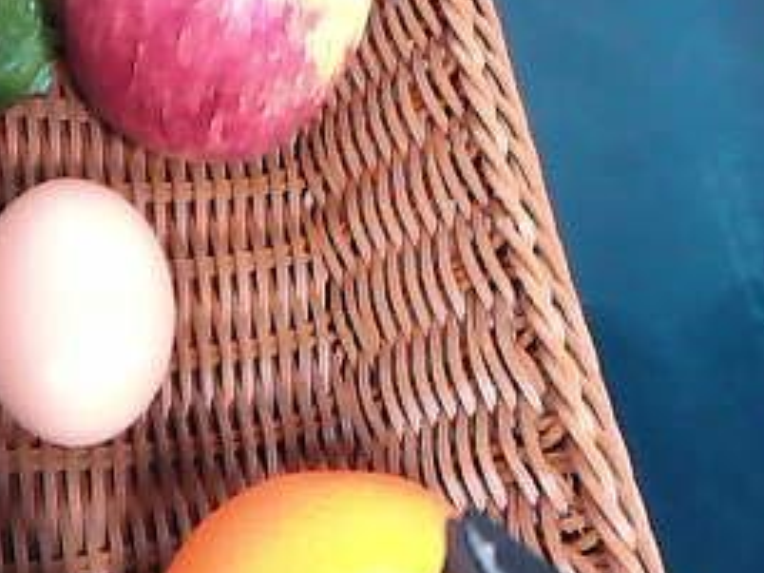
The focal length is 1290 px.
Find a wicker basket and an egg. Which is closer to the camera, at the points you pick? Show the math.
Wicker basket: at (377, 303), depth ≈ 31.3 cm
Egg: at (72, 303), depth ≈ 26.5 cm
Depths: 26.5 < 31.3
Closer: egg
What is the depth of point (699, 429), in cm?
34.9
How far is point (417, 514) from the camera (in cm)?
24.8
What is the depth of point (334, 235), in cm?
32.6
